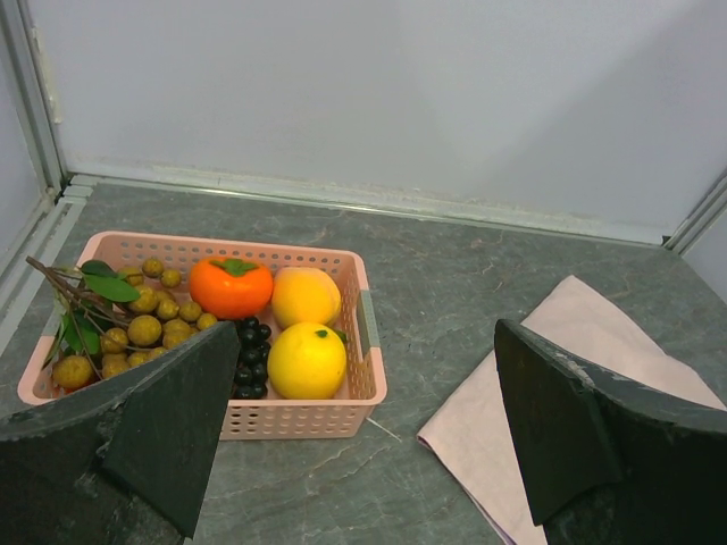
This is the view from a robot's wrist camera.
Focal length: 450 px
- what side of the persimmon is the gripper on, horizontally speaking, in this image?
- Right
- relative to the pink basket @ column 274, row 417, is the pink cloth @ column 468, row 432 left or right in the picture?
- Right
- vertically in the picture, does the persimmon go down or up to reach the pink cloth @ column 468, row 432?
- Down
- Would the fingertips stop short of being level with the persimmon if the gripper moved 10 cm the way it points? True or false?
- True
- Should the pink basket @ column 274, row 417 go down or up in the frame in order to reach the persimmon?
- Up
